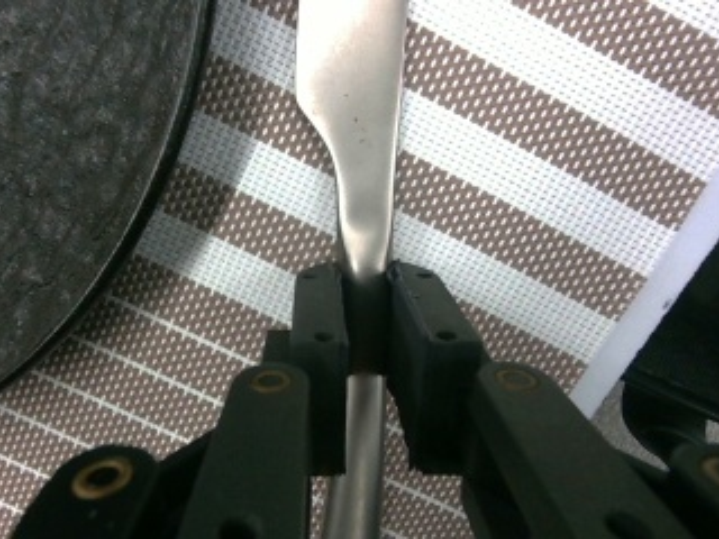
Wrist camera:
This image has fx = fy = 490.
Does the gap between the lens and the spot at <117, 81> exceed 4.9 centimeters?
yes
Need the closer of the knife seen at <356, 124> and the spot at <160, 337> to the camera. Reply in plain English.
The knife seen at <356, 124> and the spot at <160, 337> differ in depth, and the closer of them is the knife seen at <356, 124>.
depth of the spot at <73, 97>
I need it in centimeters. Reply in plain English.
Looking through the camera, the spot at <73, 97> is about 9.3 centimeters away.
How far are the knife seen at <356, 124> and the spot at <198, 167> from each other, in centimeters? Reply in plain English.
The Euclidean distance from the knife seen at <356, 124> to the spot at <198, 167> measures 4.5 centimeters.
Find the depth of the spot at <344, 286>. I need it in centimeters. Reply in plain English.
Measured from the camera, the spot at <344, 286> is 9.6 centimeters away.
